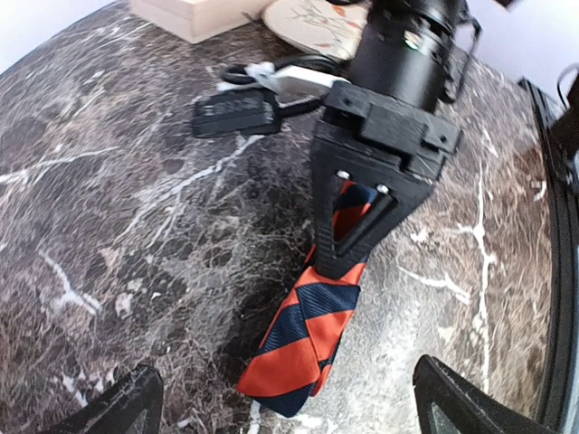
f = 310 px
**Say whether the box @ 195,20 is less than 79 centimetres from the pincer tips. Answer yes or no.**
yes

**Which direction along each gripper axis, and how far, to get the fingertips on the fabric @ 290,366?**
right by 0.2 centimetres, down by 3.9 centimetres, forward by 3.8 centimetres

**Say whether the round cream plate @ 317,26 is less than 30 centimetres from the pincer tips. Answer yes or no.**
no

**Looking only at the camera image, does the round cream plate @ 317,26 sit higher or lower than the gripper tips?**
higher

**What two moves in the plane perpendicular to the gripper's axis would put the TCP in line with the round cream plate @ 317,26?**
right by 4.2 centimetres, up by 17.5 centimetres

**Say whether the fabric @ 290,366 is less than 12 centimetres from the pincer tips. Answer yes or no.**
yes

